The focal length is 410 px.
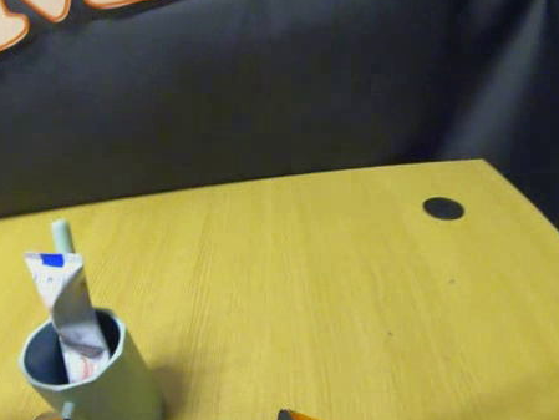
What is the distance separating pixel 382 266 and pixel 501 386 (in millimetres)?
187

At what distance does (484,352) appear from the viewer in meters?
0.28

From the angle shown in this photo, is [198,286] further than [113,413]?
Yes

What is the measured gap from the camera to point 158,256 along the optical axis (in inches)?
17.92

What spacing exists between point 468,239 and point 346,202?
0.17 metres

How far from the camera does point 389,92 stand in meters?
0.55

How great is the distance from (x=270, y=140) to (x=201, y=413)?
43.6 centimetres

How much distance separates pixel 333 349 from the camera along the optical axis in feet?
1.00

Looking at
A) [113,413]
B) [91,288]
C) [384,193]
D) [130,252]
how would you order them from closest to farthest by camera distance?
[113,413], [91,288], [130,252], [384,193]

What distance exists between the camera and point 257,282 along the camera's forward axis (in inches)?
15.52

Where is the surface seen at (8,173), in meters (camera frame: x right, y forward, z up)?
(-0.445, 0.554, 0.083)

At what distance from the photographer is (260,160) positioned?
1.962 ft

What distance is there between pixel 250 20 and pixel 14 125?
401 millimetres

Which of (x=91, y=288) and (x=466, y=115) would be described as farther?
(x=466, y=115)

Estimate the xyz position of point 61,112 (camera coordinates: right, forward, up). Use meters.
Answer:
(-0.313, 0.517, 0.176)

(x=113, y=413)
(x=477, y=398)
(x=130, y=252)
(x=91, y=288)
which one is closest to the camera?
(x=113, y=413)

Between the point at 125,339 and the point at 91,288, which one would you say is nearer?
the point at 125,339

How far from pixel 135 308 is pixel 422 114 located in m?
0.51

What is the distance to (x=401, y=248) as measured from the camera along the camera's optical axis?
0.42 m

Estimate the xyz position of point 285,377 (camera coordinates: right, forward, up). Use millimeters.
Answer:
(11, 283, -143)

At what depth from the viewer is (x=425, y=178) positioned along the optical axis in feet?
1.87

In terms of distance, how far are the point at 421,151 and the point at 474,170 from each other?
0.09 m

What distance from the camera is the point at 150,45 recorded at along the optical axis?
0.48 metres
